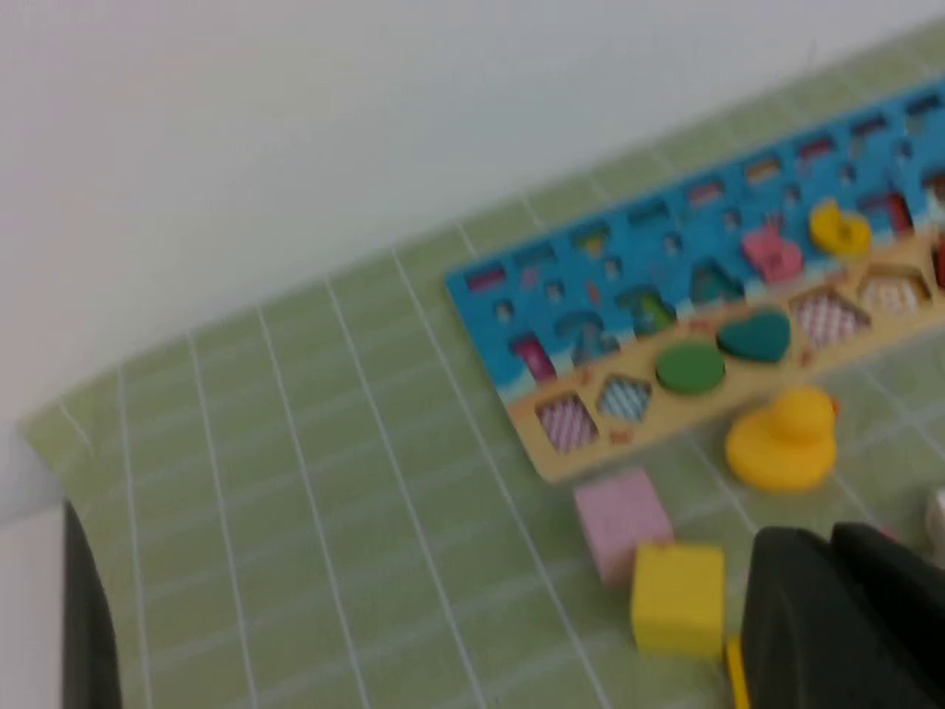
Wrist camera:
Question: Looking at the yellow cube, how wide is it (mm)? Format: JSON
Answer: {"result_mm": 36}

